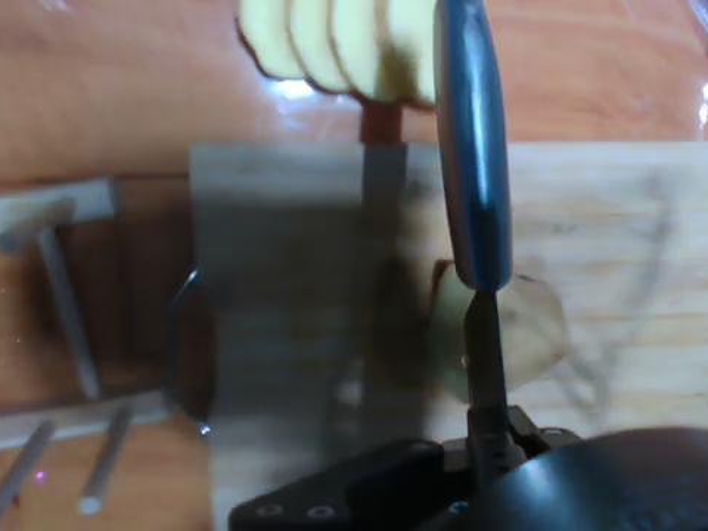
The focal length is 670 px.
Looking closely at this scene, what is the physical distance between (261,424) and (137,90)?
20.2cm

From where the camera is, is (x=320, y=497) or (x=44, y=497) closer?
(x=320, y=497)

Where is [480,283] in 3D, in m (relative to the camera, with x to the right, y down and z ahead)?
(0.035, 0.005, 0.186)

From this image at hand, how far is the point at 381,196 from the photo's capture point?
381 millimetres

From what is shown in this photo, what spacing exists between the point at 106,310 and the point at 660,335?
34.0 centimetres

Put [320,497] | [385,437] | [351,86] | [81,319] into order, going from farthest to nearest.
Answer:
1. [385,437]
2. [81,319]
3. [351,86]
4. [320,497]

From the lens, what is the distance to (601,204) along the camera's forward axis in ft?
1.304

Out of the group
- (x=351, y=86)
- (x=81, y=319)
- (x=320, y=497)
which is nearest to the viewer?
(x=320, y=497)

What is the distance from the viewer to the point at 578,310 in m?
0.411

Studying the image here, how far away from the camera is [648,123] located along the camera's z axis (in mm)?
408

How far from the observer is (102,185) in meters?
0.358

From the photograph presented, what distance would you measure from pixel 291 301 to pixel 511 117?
6.72 inches

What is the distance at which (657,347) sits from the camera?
1.391 ft

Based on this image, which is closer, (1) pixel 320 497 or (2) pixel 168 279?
(1) pixel 320 497

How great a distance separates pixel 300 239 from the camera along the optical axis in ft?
1.246

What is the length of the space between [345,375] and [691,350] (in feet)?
0.743

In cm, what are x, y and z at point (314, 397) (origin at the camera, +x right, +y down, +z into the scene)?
(-2.3, 7.9, 40.2)

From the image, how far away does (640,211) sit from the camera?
40.2 centimetres

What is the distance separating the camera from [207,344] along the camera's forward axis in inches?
15.80

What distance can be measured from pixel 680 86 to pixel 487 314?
0.305 meters

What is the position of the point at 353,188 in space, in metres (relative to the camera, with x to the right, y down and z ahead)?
(0.000, -0.044, 0.377)

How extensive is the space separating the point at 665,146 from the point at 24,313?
0.385m
